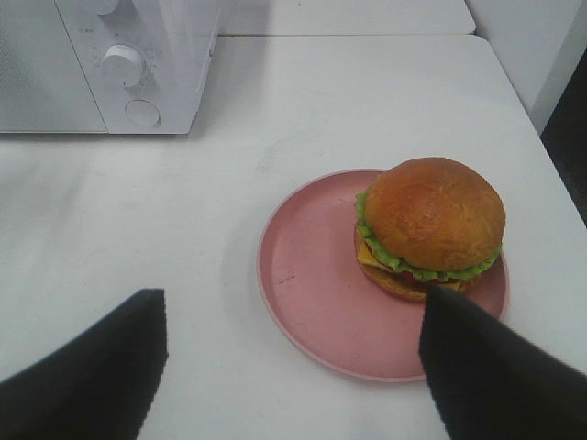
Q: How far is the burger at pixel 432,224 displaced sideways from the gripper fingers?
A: 10.3 centimeters right
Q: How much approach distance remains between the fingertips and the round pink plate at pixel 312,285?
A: 24.6 centimeters
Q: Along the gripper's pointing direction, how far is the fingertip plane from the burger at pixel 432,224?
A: 19.6 centimeters
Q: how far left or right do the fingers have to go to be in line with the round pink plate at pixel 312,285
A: 2.1 centimeters right
